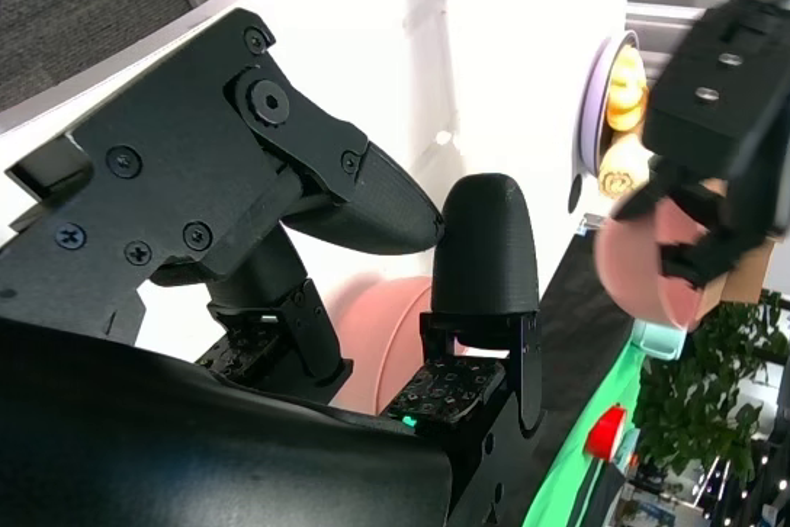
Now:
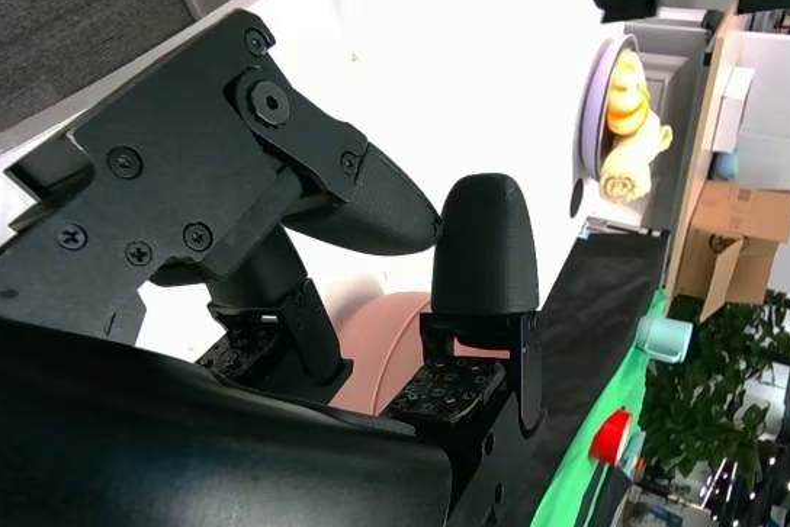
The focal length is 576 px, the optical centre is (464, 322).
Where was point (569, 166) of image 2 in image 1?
[569, 162]
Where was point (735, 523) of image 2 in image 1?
[727, 521]
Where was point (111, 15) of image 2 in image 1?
[108, 3]
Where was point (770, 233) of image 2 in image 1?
hidden
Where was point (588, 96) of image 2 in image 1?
[588, 92]
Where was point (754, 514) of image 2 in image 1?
[746, 513]
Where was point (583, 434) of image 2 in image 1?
[577, 430]
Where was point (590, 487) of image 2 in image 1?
[584, 483]
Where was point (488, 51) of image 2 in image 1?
[489, 44]
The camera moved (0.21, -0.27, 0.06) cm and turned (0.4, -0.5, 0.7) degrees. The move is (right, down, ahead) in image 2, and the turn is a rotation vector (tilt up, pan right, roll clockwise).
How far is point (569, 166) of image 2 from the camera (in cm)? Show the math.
Match in image 1: (569, 162)
Lens distortion: small
Without the rotation = (569, 162) rotated by (-0.4, 0.5, -0.7) degrees = (572, 165)
Parallax in x = 572 − 569 = 3 px, too small to triangulate
Depth by eye ≈ 71.1 cm
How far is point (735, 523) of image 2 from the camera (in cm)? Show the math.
Match in image 1: (727, 521)
Lens distortion: small
Without the rotation = (727, 521) rotated by (-0.4, 0.5, -0.7) degrees = (736, 523)
Parallax in x = 736 − 735 = 1 px, too small to triangulate
Depth by eye ≈ 529.2 cm
